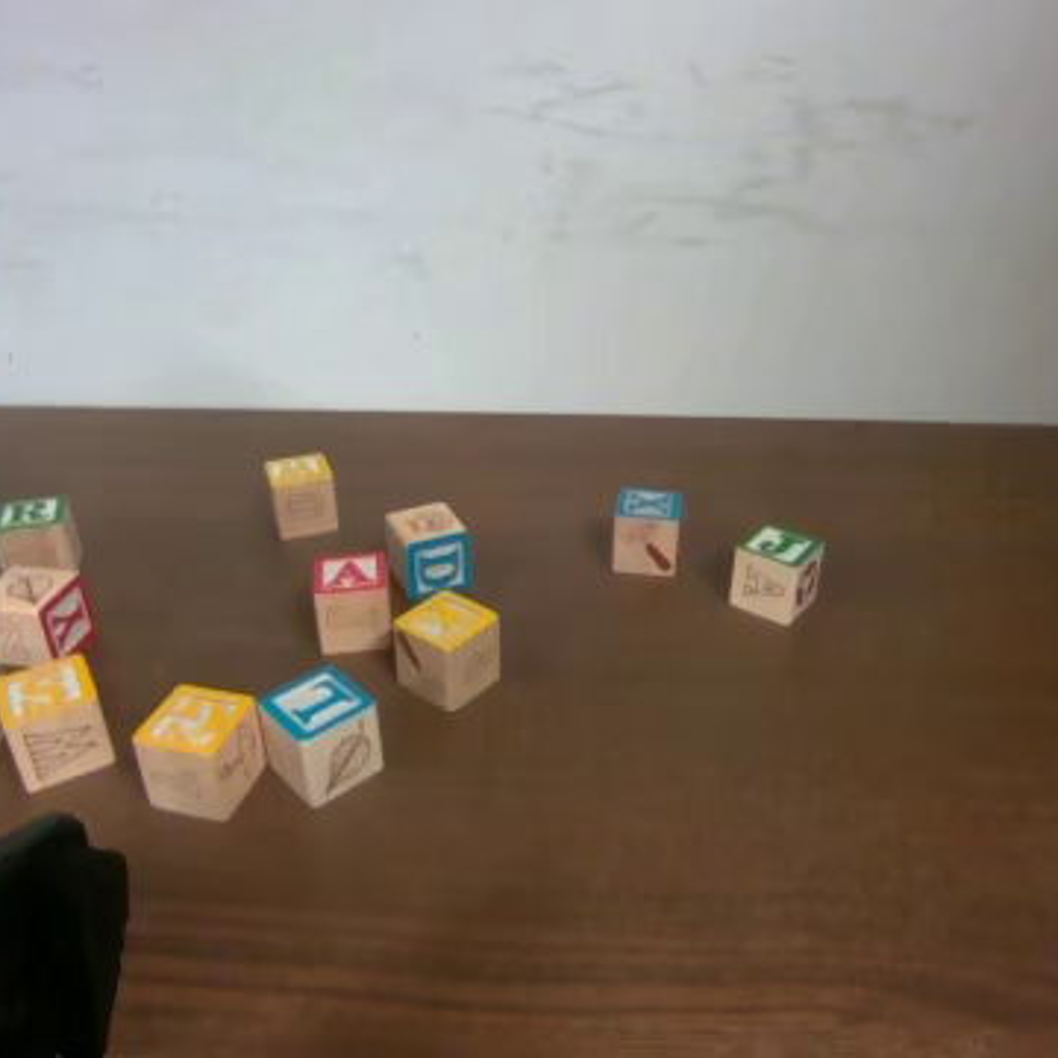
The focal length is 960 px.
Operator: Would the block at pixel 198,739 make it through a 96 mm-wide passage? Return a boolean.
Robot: true
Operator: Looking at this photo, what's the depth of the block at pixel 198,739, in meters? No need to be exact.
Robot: Somewhere near 0.31 m.
